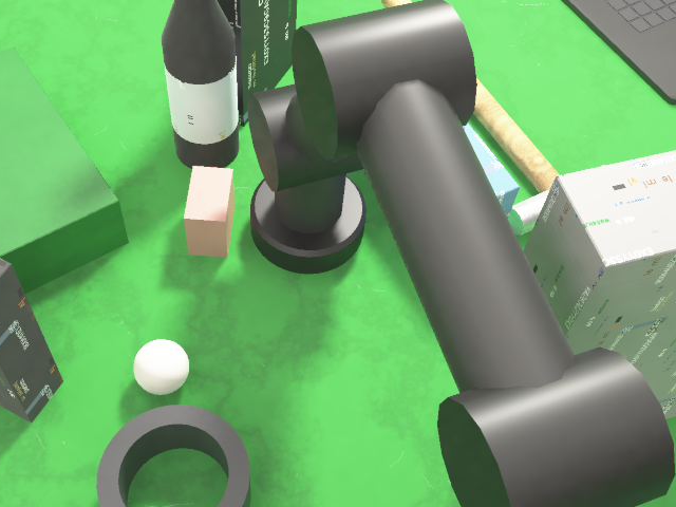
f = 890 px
**Is the box located at [668, 263] farther from the camera than the block located at [209, 211]? Reply YES or NO.**
NO

**Which sits further from the lens, pixel [587, 318] or the ball located at [161, 367]?**
The ball located at [161, 367]

**Depth of pixel [34, 343] from the viewer?**
63 cm

**Tell me how far it is between the block located at [209, 211] and the ball located at [161, 367].**
14 cm

**What's the front-to-back distance from pixel [573, 331] to pixel [224, 463], relative to the camera?**
16 cm

**What's the depth to pixel [457, 36]?**
49 cm

